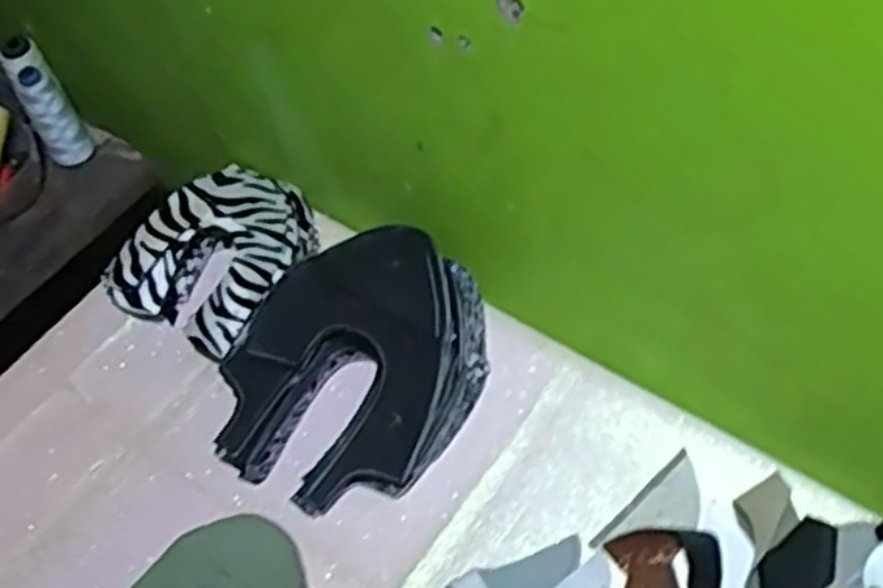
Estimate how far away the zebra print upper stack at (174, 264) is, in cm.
85.0
